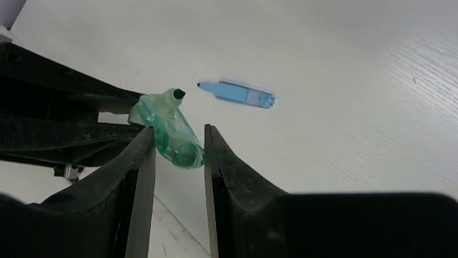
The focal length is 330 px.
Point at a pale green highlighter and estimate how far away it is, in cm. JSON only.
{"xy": [173, 138], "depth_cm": 15.2}
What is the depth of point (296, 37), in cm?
44.6
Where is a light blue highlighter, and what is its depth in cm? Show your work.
Position in the image: (225, 91)
Endpoints: (198, 84), (273, 102)
Apparent size = sqrt((273 - 198)^2 + (102 - 84)^2) = 77 px
Actual size: about 11.5 cm
Depth = focal length * actual size / apparent size = 330 * 11.5 / 77 = 49.3 cm
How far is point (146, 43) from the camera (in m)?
0.55
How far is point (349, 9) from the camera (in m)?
0.42
